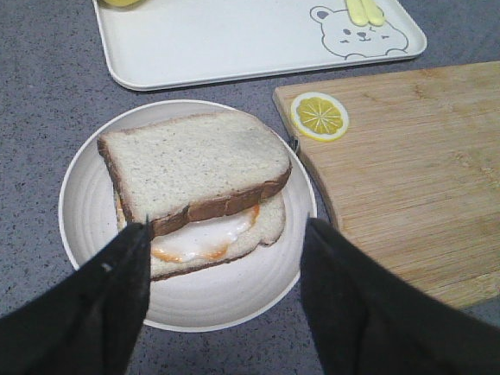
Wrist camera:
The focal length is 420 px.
Could you check which is nearer to the camera, the plate near (222, 296) or the lemon slice near (319, 115)? Answer in JSON.

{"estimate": "plate"}

Judging by the image, how wide do you think the lemon slice near (319, 115) is, in cm? No need to be exact. Answer in JSON.

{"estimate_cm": 6}

How long would a straight line from the lemon slice near (319, 115) to the plate near (222, 296) be, in cm? No need to be exact. Answer in JSON.

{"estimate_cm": 19}

